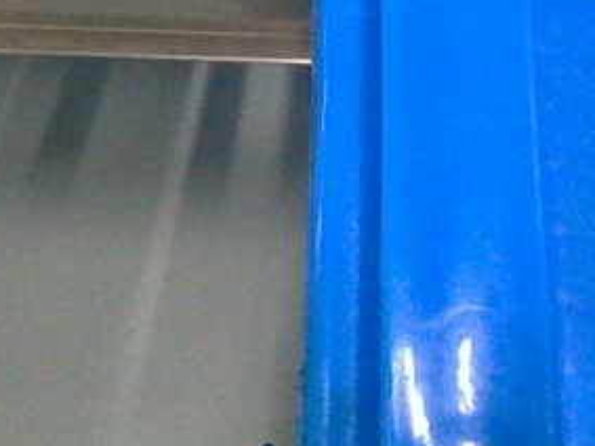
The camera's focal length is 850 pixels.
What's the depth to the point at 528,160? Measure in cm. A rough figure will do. 8 cm
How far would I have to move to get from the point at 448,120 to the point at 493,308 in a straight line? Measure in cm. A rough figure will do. 2 cm
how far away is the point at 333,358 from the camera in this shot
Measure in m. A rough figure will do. 0.08 m
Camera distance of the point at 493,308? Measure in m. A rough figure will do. 0.07 m
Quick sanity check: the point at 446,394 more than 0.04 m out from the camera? yes
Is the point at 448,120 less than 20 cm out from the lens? yes
